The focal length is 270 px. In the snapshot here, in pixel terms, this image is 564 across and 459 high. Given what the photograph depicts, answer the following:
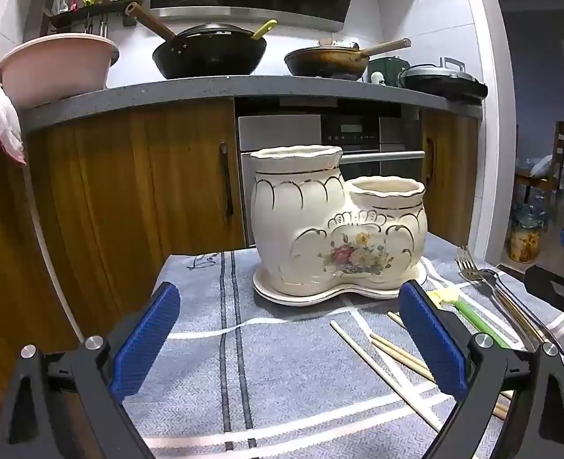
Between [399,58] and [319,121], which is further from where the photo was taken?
[399,58]

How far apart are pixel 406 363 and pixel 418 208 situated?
13.5 centimetres

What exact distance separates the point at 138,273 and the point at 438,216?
979 mm

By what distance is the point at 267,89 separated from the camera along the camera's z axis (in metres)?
0.499

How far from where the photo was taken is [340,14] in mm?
971

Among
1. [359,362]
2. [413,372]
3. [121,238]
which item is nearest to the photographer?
[413,372]

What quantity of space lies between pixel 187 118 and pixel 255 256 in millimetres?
312

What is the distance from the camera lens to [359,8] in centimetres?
107.6

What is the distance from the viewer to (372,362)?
191 mm

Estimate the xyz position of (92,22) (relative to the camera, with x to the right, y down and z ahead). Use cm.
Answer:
(-75.0, -78.2, 62.6)

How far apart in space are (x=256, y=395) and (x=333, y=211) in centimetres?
15.7

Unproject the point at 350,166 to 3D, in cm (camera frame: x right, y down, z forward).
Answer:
(17.4, -15.8, 66.5)

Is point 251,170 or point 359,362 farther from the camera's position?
point 251,170

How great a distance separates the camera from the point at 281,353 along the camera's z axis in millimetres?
211

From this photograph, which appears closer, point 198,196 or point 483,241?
point 198,196

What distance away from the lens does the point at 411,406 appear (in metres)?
0.143

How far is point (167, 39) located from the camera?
0.505m

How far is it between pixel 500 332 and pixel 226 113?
56.5 centimetres

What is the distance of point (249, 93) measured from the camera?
487mm

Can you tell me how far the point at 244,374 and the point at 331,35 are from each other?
4.648 feet

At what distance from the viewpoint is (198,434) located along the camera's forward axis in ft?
0.441

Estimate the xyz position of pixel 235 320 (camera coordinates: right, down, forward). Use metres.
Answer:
(-0.045, 0.089, 0.253)

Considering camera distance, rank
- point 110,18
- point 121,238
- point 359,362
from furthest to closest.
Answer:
1. point 110,18
2. point 121,238
3. point 359,362
